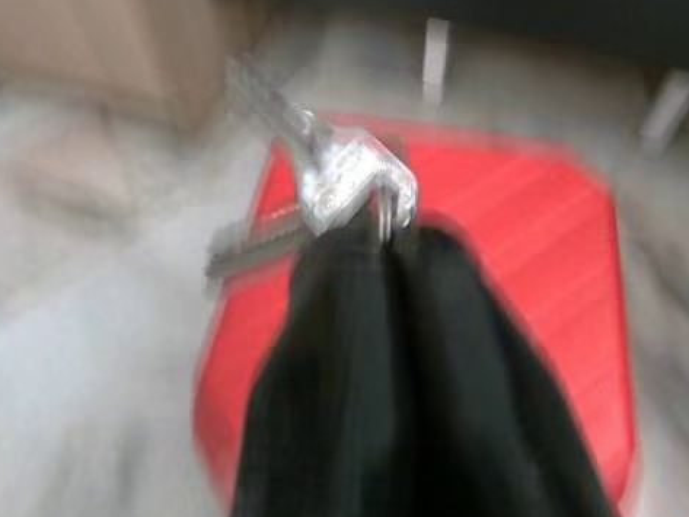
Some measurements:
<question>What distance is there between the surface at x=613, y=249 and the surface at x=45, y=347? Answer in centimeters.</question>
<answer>I get 78.6 centimeters.</answer>
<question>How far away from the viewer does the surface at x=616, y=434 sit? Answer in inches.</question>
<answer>12.7 inches or so.</answer>
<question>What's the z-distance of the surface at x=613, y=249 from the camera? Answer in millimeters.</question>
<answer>390 millimeters or so.</answer>
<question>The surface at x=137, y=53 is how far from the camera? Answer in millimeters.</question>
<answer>It's about 889 millimeters away.</answer>
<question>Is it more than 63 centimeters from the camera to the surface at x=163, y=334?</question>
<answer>yes</answer>
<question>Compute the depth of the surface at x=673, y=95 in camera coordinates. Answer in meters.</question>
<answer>I'd say 0.903 meters.</answer>
